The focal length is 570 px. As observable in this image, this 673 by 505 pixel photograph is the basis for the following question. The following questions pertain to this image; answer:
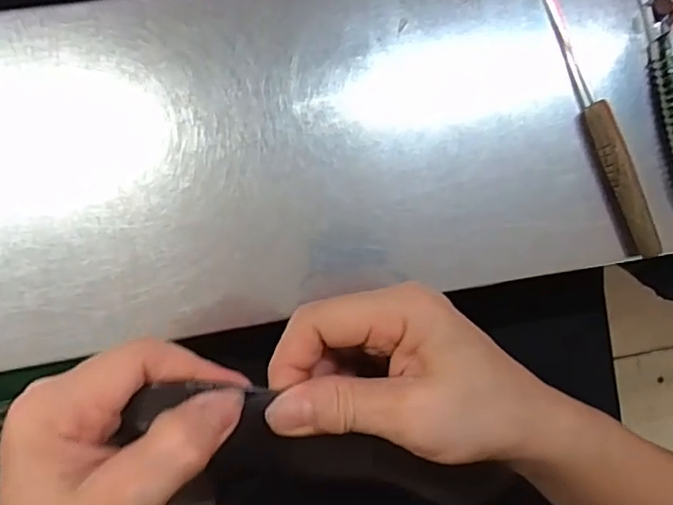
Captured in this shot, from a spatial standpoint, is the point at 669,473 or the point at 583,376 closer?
the point at 669,473

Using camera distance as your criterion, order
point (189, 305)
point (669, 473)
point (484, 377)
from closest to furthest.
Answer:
point (484, 377) → point (669, 473) → point (189, 305)

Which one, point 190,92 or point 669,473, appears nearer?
point 669,473

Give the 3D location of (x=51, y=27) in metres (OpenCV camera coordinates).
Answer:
(-0.158, -0.124, 0.352)

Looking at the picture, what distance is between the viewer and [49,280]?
34.4cm

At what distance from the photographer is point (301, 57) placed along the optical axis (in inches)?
13.84

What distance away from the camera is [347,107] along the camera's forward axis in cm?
35.2

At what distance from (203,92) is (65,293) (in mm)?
140

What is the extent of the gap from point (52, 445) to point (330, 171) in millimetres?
210

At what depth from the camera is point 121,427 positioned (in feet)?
0.720

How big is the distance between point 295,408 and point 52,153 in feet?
0.726

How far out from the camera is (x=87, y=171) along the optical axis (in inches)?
13.59

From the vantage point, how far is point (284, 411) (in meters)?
0.222

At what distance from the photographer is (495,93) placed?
1.159 ft

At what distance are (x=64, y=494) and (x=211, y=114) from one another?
0.728ft

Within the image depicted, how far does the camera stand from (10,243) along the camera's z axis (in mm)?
345

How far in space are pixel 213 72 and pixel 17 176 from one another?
0.408ft

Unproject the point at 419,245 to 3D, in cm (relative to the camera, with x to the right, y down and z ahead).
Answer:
(5.2, -0.4, 34.9)

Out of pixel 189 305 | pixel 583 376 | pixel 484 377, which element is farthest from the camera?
pixel 583 376

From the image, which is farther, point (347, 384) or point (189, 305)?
point (189, 305)

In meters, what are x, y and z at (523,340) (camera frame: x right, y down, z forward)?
(0.199, 0.093, 0.579)

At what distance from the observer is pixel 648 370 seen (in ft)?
3.853

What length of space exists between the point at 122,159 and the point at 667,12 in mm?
337
